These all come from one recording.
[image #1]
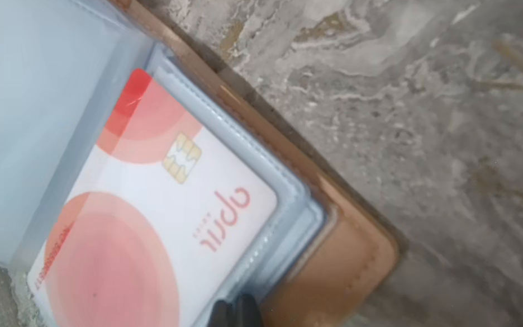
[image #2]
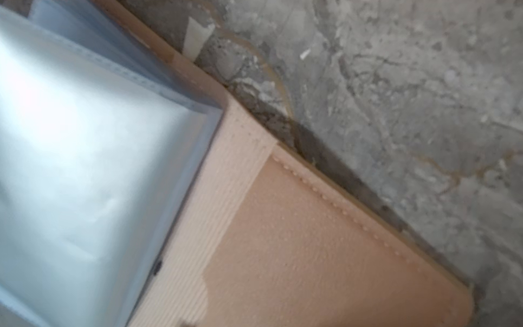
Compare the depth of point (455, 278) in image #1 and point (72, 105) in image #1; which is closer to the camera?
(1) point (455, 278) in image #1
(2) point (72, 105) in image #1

(1) point (455, 278) in image #1

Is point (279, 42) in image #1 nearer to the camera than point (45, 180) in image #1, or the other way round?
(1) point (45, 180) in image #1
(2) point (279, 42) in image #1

(2) point (279, 42) in image #1

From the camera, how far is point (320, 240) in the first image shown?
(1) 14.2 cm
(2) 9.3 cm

(2) 9.3 cm

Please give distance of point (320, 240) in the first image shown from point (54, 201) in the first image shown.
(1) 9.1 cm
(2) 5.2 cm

(1) 9.1 cm

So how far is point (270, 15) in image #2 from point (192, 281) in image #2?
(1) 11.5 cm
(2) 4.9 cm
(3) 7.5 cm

(3) 7.5 cm

